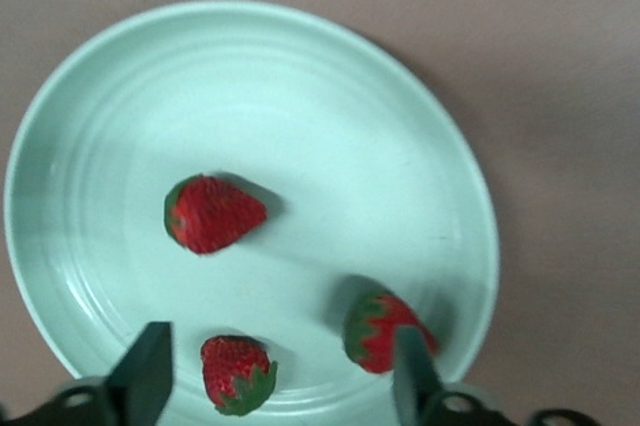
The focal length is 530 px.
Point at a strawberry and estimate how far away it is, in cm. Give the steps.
Position in the image: (209, 215)
Endpoints: (169, 193), (243, 236)
Span in the image = √((243 − 169)² + (236 − 193)²) = 86 px
Physical span ≈ 3.3 cm
Depth = focal length × physical span ÷ span in the image = 530 × 3.3 ÷ 86 = 20.3 cm
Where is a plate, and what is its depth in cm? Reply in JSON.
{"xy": [266, 96], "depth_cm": 20.5}
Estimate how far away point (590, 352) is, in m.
0.22
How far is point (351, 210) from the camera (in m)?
0.21
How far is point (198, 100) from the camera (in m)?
0.21
